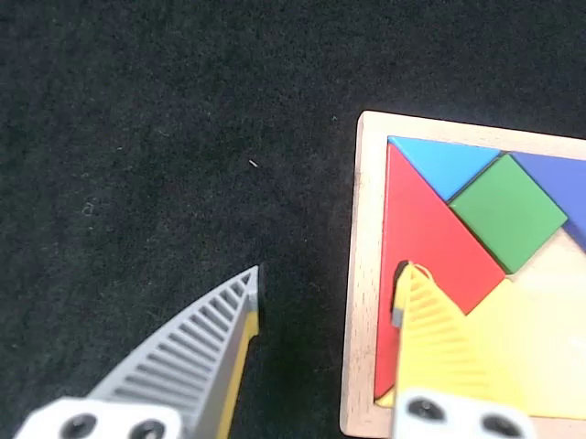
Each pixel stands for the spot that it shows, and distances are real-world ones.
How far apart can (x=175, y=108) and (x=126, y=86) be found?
2.1 cm

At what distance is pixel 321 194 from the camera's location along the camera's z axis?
0.547 ft

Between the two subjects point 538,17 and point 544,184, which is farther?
point 538,17

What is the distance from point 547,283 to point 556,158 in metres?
0.053

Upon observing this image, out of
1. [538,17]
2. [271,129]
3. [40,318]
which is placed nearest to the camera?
[40,318]

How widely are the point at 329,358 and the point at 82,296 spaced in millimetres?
92

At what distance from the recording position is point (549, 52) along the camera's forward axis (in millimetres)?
191

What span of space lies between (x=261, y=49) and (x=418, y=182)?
86 mm

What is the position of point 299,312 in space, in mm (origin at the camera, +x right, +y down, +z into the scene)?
(6, 37, 156)

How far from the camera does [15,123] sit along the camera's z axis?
0.161m

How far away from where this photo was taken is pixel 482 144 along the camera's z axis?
0.560 ft

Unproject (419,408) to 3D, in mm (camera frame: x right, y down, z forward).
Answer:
(25, 35, 76)

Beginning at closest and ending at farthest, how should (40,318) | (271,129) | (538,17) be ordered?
(40,318)
(271,129)
(538,17)

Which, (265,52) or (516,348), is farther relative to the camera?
(265,52)

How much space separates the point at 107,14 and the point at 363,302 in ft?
0.513

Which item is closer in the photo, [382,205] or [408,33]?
[382,205]

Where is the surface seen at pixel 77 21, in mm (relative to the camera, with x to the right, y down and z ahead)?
(-85, -80, 173)

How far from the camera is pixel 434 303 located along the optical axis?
11.4cm

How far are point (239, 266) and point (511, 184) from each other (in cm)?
11.2

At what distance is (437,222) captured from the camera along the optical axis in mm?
161

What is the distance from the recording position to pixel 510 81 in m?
0.186

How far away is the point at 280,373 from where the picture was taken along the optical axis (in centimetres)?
15.1

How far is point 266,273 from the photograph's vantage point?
0.158 metres
